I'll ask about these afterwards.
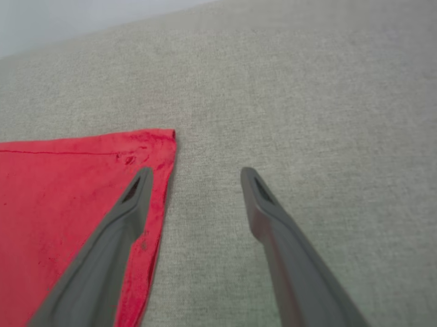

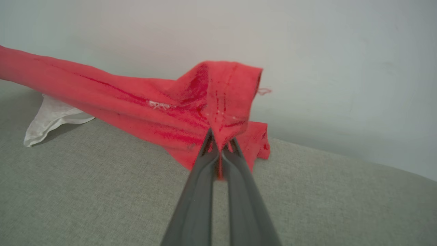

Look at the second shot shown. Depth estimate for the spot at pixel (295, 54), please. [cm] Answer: 27.4 centimeters
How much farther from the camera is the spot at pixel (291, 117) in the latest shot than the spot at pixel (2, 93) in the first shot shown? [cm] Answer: 11.9 centimeters
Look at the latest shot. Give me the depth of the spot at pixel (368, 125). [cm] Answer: 33.1 centimeters
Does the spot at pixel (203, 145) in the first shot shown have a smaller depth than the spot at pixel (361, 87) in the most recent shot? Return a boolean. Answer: True
